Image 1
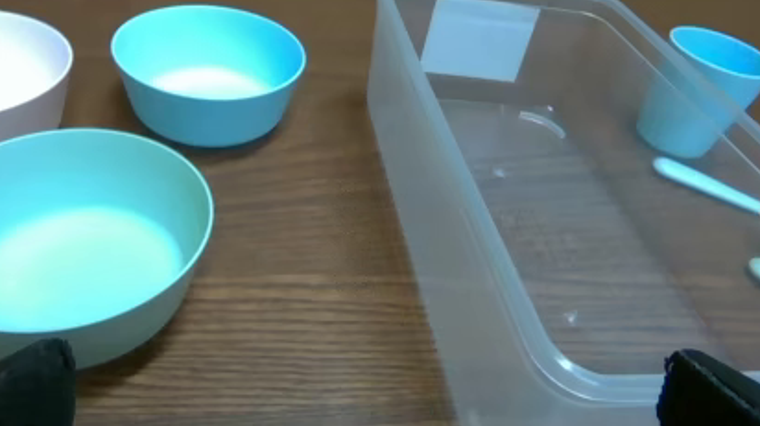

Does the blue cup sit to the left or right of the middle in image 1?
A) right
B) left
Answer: A
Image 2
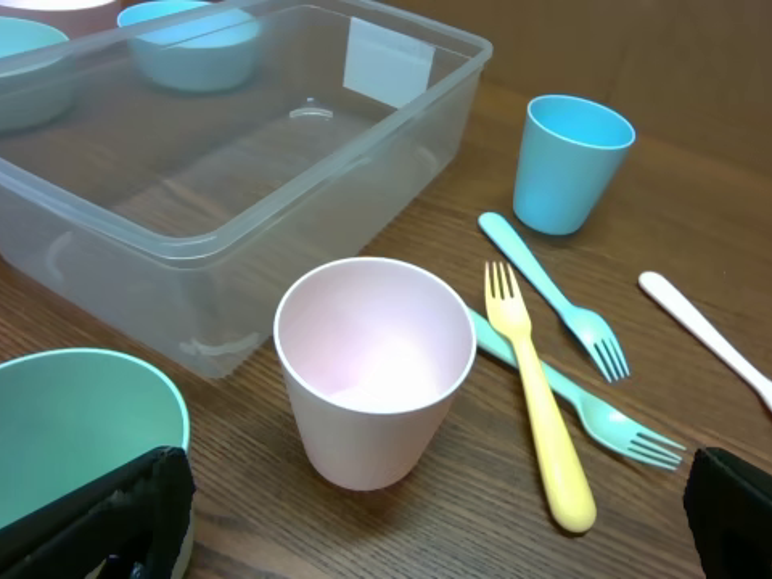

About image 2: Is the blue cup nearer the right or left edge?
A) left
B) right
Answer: B
